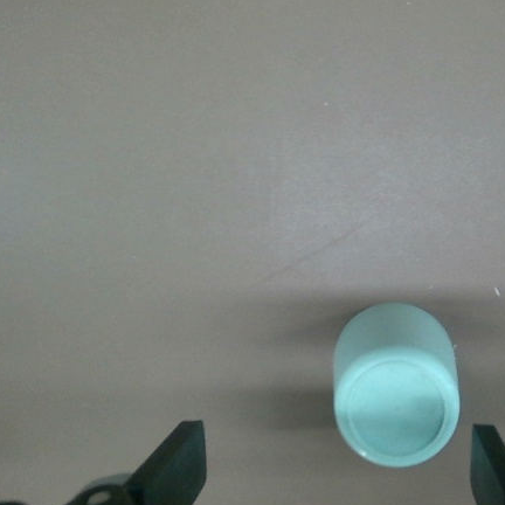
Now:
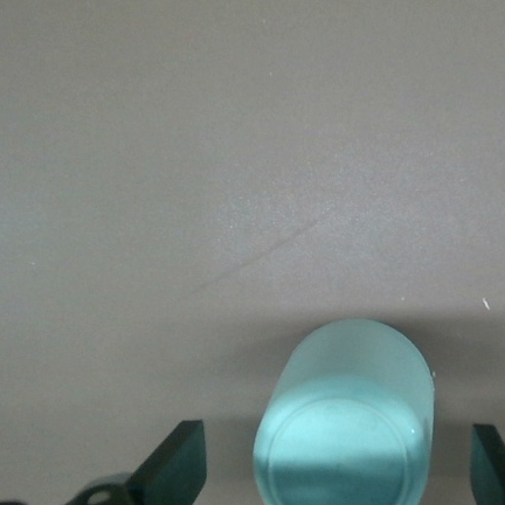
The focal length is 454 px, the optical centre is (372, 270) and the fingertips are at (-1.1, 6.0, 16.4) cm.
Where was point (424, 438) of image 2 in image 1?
[457, 390]
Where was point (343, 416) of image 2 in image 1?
[401, 374]
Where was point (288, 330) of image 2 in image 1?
[339, 311]
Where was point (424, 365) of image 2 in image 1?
[448, 339]
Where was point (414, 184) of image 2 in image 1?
[441, 195]
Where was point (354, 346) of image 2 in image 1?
[400, 325]
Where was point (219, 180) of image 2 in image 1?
[283, 191]
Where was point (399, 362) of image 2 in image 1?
[435, 337]
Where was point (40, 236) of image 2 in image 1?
[136, 235]
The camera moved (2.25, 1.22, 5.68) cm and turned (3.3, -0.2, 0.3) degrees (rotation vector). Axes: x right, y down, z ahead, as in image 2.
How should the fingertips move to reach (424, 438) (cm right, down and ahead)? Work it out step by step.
Match in image 1: (457, 390)
Lens distortion: small
Corrected for the turn = (457, 390) rotated by (-3.3, 0.2, -0.3) degrees = (461, 418)
Disparity in x = 461 − 424 = 37 px
Pixels from centre = 461 − 372 = 89 px
Depth = (focal length × move right − pixels from centre × move ahead) / disparity = (454 × 2.25 − 89 × 5.68) / 37 = (1021.5 − 505.52) / 37 = 515.98 / 37 = 13.9 cm
Right of the camera = (x − centre x) × depth / focal length = (424 − 372) × 13.9 / 454 = 1.6 cm
Down from the camera = (y − centre y) × depth / focal length = (438 − 270) × 13.9 / 454 = 5.1 cm
From the fingertips = (right, down, depth) − fingertips = (1.6, 5.1, 13.9) − (-1.1, 6.0, 16.4) = (2.7, -0.9, -2.5) cm
Would closing now pinch that exact spot? maybe
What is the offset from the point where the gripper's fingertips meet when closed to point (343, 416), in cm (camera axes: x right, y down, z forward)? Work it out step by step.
Match in image 1: (401, 374)
Lens distortion: small
Corrected for the turn = (401, 374) rotated by (-3.3, 0.2, -0.3) degrees = (404, 402)
Disparity in x = 404 − 343 = 61 px
Pixels from centre = 404 − 372 = 32 px
Depth = (focal length × move right − pixels from centre × move ahead) / disparity = (454 × 2.25 − 32 × 5.68) / 61 = (1021.5 − 181.76) / 61 = 839.74 / 61 = 13.8 cm
Right of the camera = (x − centre x) × depth / focal length = (343 − 372) × 13.8 / 454 = -0.9 cm
Down from the camera = (y − centre y) × depth / focal length = (416 − 270) × 13.8 / 454 = 4.4 cm
From the fingertips = (right, down, depth) − fingertips = (-0.9, 4.4, 13.8) − (-1.1, 6.0, 16.4) = (0.2, -1.6, -2.6) cm
Would closing now pinch that exact spot? no
